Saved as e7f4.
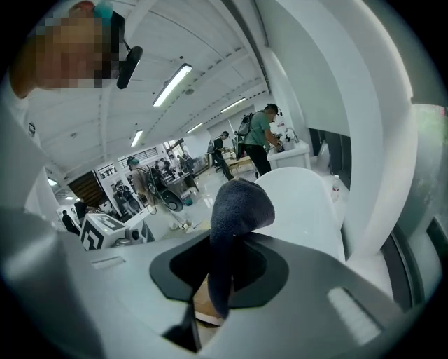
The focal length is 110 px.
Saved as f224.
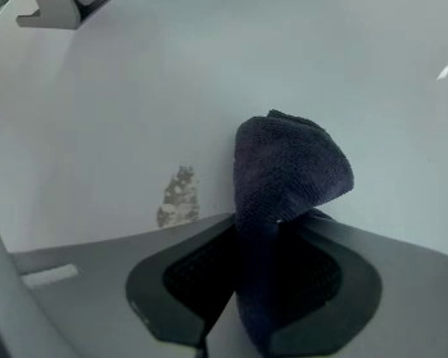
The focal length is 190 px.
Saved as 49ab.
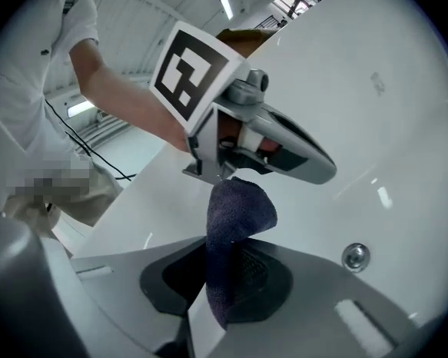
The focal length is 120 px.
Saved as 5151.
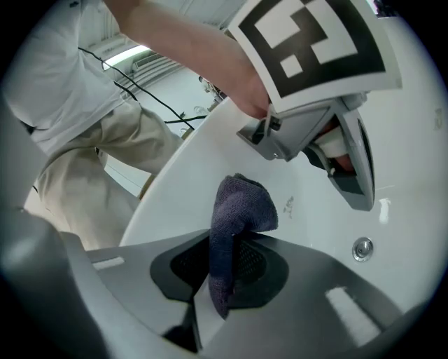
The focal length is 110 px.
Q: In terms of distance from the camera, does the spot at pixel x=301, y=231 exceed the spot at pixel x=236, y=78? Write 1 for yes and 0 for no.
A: 1
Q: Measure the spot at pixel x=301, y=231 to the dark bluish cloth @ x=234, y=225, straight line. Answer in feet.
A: 0.6
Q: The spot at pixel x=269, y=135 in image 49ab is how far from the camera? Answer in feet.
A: 0.3
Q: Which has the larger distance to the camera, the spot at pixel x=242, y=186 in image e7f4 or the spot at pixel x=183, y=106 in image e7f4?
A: spot at pixel x=183, y=106 in image e7f4
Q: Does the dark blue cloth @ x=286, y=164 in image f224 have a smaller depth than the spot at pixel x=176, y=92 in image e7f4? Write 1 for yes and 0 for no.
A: 1
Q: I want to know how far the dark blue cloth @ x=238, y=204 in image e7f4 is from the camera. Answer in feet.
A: 0.3
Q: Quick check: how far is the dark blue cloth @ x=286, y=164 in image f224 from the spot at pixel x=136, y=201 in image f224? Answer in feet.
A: 0.3
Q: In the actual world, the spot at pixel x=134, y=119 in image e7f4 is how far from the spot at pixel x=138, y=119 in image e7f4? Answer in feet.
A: 0.4
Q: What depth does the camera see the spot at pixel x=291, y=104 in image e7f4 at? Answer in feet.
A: 4.4
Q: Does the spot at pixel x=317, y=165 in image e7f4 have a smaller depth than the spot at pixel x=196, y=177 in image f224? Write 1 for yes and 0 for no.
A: 0
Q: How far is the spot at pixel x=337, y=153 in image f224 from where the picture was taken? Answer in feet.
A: 0.3
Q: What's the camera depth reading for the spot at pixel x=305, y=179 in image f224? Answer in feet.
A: 0.3
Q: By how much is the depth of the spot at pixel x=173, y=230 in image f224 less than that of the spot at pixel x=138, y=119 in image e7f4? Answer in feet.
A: 6.9
